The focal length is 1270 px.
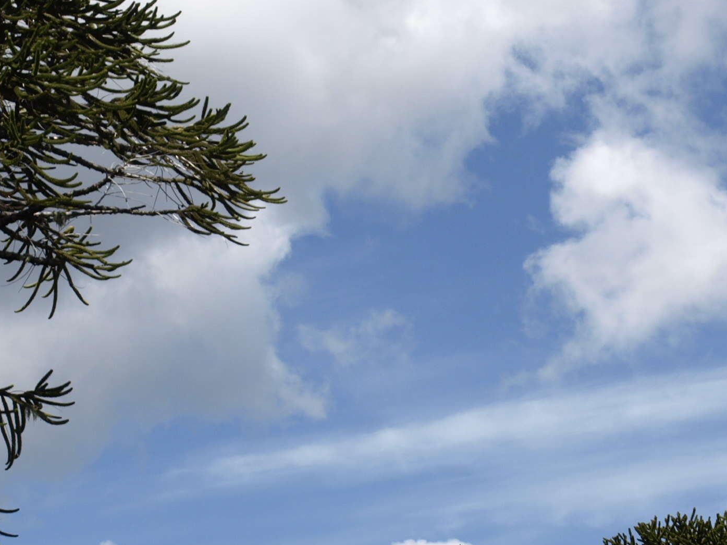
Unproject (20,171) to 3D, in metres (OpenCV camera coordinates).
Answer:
(-3.81, -1.12, 14.11)

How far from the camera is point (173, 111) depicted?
51.3 feet

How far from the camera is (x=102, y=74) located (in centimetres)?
1500

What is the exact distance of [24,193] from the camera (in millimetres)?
14113

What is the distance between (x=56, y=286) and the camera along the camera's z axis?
1473 centimetres

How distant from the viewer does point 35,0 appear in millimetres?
15031

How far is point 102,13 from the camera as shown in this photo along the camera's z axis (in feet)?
53.7

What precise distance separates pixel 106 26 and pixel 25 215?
10.6 feet

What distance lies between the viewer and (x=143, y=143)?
15078mm

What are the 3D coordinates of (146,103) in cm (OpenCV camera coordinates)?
(-262, -203, 1544)

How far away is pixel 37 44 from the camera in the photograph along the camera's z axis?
46.6 ft

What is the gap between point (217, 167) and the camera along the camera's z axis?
600 inches

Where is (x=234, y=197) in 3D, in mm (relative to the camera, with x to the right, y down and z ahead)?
(-1563, -904, 15448)
